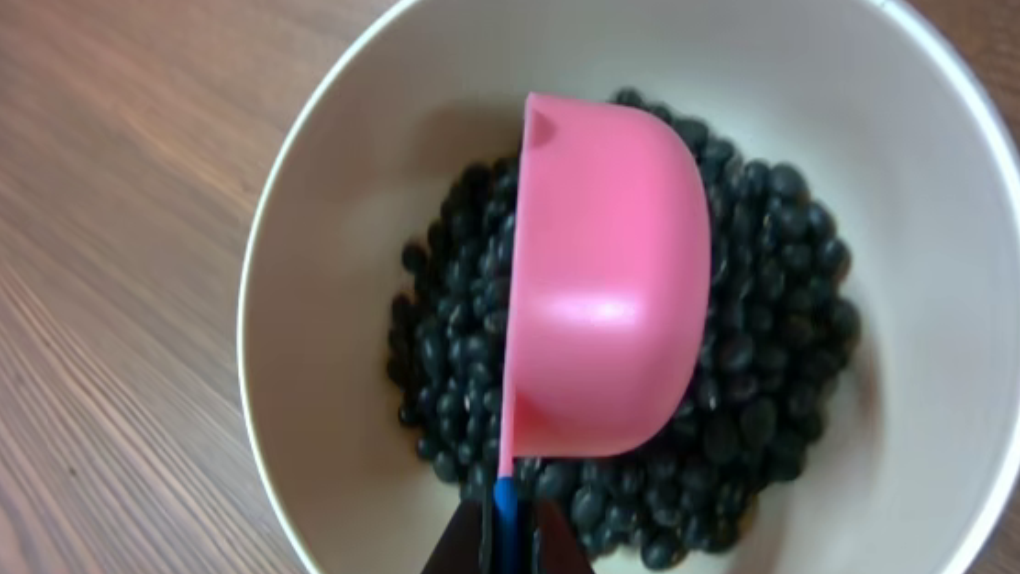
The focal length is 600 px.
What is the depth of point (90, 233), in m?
0.353
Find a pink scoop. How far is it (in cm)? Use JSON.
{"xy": [609, 294], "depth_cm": 9.3}
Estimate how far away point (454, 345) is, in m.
0.183
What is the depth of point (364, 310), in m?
0.182
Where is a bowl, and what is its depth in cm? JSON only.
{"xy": [817, 72], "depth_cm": 12.7}
